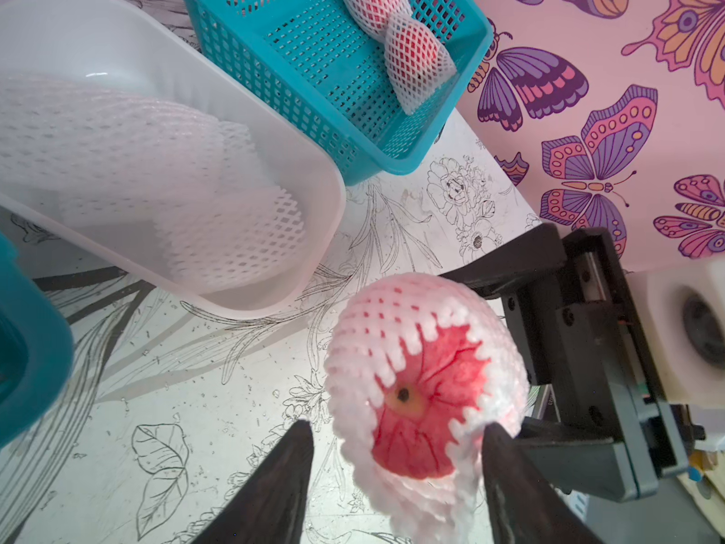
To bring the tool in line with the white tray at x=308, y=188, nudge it left.
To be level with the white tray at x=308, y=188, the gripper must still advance 0.230 m.
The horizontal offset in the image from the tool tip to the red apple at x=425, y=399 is 0.008 m right.
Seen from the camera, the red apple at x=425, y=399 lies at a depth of 0.097 m.
